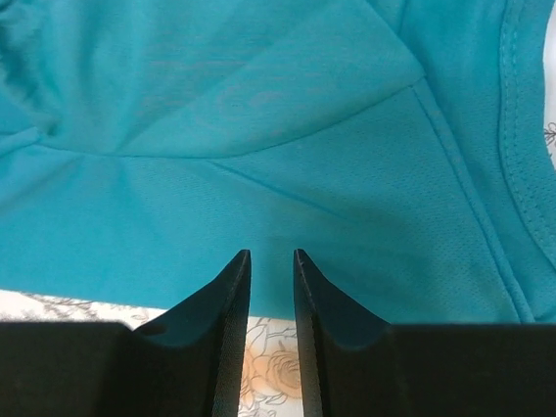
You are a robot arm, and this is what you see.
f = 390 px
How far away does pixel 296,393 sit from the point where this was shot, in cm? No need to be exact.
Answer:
19 centimeters
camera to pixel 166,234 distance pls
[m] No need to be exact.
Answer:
0.19 meters
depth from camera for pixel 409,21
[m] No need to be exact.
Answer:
0.13 meters
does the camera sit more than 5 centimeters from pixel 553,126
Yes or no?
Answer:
yes
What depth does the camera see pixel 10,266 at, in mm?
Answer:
232 millimeters
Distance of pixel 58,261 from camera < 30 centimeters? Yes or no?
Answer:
yes
